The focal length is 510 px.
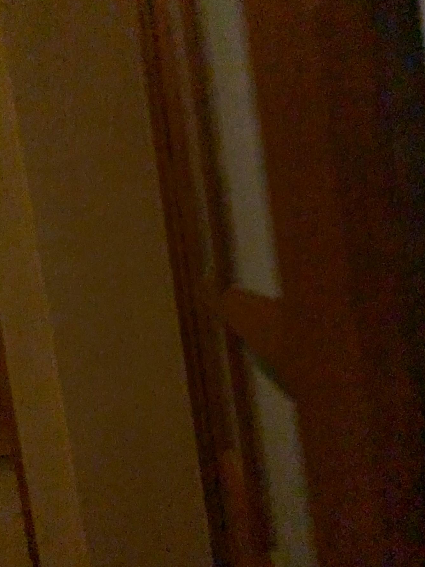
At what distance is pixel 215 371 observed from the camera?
1.11m

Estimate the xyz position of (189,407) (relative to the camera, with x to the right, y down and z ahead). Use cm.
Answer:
(-6, 30, 123)

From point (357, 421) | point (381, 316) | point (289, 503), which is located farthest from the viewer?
point (289, 503)

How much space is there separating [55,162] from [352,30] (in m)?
1.20

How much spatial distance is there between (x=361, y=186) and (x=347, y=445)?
4.9 inches

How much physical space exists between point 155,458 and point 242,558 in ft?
1.09

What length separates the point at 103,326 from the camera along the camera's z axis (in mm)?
1366

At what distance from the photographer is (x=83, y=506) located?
140 centimetres

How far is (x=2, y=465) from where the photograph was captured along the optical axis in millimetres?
1834

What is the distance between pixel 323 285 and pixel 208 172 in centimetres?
69

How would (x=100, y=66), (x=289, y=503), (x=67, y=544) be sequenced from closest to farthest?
(x=289, y=503), (x=100, y=66), (x=67, y=544)

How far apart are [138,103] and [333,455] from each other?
1.25 m

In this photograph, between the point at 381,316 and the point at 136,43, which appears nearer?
the point at 381,316

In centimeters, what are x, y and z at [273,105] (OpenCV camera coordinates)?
(2, -7, 21)

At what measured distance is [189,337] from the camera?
3.81 ft

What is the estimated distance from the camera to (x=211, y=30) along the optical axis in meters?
0.75

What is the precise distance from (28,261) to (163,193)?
547 mm

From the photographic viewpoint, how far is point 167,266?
1.33 m

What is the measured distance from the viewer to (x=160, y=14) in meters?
1.02

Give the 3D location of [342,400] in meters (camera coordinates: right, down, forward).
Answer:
(0.06, 0.05, 0.23)

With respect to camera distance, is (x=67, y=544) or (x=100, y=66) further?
(x=67, y=544)

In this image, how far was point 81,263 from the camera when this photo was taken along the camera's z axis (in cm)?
135

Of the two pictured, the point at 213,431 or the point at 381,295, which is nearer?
the point at 381,295
